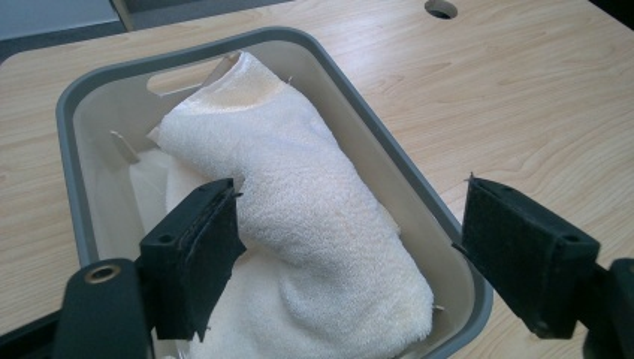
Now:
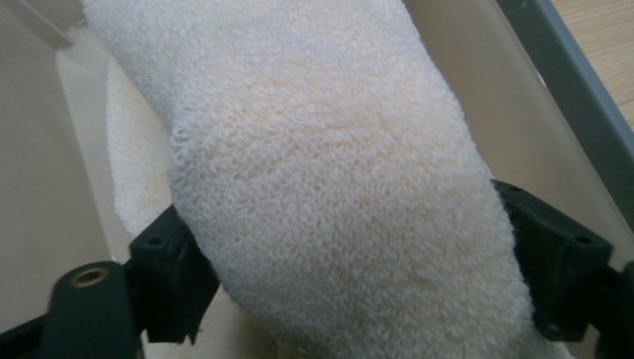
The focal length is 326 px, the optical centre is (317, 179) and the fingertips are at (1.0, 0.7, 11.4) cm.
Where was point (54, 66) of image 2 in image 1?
[128, 173]
